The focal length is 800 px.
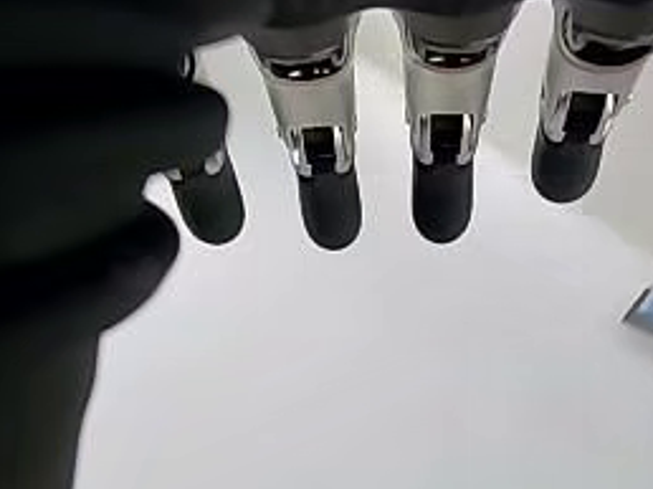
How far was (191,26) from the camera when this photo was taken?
2.37 inches

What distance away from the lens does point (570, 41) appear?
12.8 centimetres

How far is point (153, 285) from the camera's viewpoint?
0.066 m

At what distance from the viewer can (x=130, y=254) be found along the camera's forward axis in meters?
0.061

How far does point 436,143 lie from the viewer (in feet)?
0.546

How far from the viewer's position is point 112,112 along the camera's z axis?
0.055m

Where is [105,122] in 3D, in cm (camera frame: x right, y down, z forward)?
(-1.4, -0.8, 5.5)

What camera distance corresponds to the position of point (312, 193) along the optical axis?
0.187 m

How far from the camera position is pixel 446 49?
0.450ft

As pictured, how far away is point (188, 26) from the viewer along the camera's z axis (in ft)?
0.196
